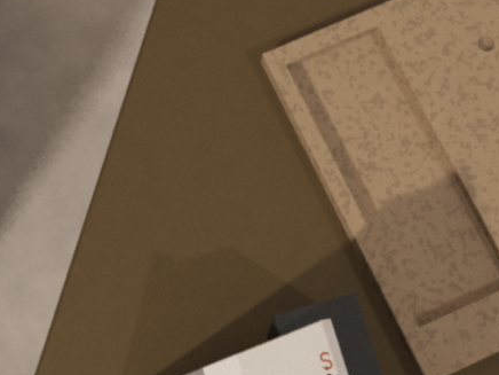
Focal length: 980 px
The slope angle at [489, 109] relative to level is 0°.
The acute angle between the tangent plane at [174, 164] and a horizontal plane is 0°.
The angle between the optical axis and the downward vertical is 17°.
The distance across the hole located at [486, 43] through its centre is 0.8 cm.
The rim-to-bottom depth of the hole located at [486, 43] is 0.3 cm.
